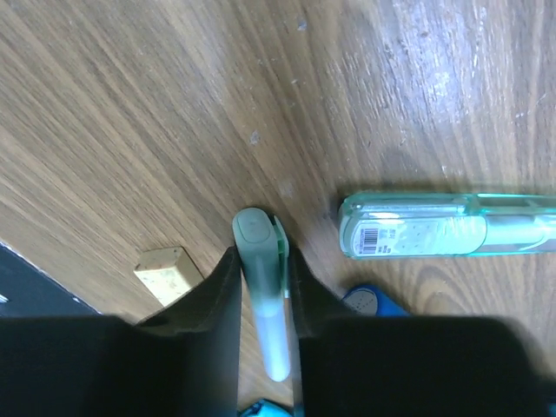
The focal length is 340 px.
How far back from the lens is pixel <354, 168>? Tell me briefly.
Pixel <354, 168> is at a depth of 118 mm.
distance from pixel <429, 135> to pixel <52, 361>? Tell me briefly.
Between pixel <429, 135> and pixel <52, 361>, the distance is 109 mm.
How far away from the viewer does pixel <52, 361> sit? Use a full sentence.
The distance between the camera and pixel <52, 361> comes out to 31 mm.
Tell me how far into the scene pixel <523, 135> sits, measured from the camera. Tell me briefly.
Pixel <523, 135> is at a depth of 104 mm.
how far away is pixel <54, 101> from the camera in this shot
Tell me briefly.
The depth at pixel <54, 101> is 111 mm.
